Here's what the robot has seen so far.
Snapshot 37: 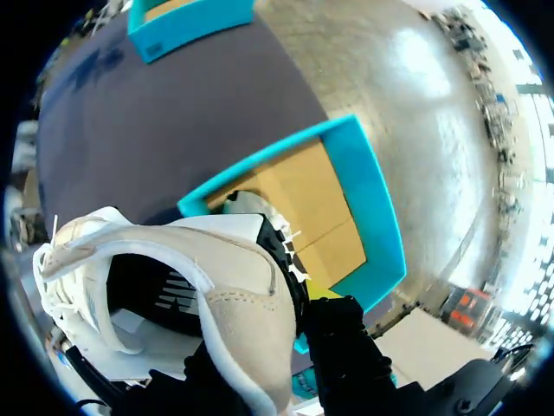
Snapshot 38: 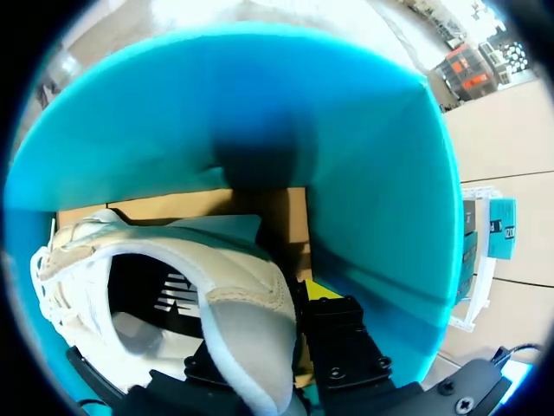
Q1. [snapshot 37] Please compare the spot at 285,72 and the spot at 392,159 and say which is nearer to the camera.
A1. The spot at 285,72.

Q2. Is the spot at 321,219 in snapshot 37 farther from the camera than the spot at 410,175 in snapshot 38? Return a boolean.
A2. True

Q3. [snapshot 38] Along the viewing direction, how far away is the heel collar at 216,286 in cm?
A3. 6.0 cm.

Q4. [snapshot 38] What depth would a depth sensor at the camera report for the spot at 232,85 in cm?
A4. 4.0 cm.

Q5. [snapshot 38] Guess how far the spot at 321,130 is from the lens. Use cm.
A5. 7.1 cm.

